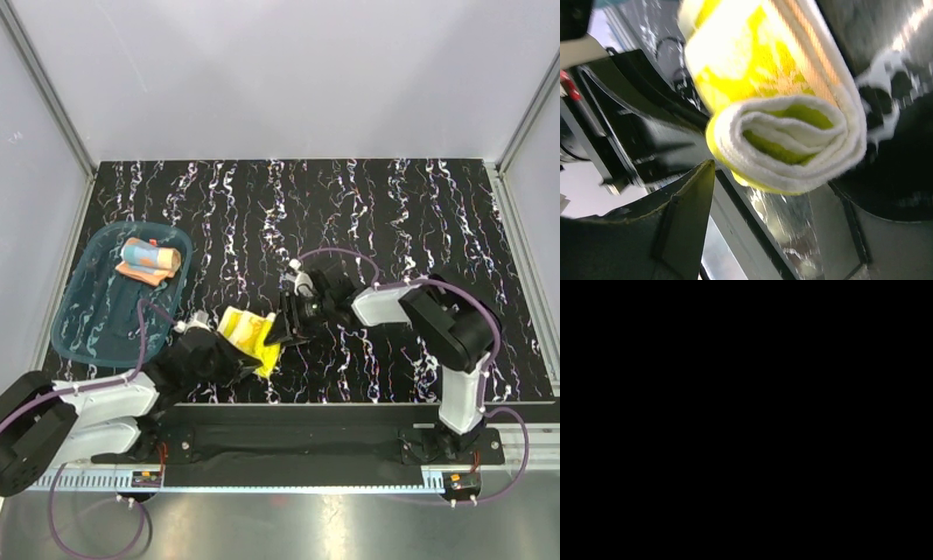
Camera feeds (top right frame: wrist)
For the roll at (789, 143), what's the left/right correction for the gripper? right 0.5 inches
